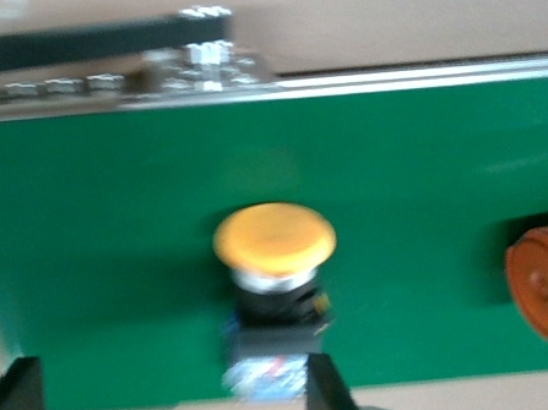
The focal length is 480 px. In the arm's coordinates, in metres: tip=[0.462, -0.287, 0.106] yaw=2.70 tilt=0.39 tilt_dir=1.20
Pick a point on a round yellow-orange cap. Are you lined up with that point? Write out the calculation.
Round yellow-orange cap: at (280, 239)
Where the gripper would land: (178, 290)
Offset right in the image: about 0.040 m
Offset up in the image: about 0.031 m
Image right, in the arm's axes = (cos(yaw), sin(yaw)) = (cos(2.70), sin(2.70)) = (-0.904, 0.427)
Image up, in the arm's axes = (-sin(yaw), cos(yaw)) = (-0.427, -0.904)
Move = offset right * image right + offset up * image up = 0.040 * (-0.904, 0.427) + 0.031 * (-0.427, -0.904) = (-0.049, -0.011) m
Target = tip + move = (0.462, -0.287) + (-0.049, -0.011) = (0.413, -0.298) m
Length of the move = sqrt((-0.049)^2 + (-0.011)^2) = 0.050 m
Lined up (within 0.02 m)? 0.050 >= 0.02, so no
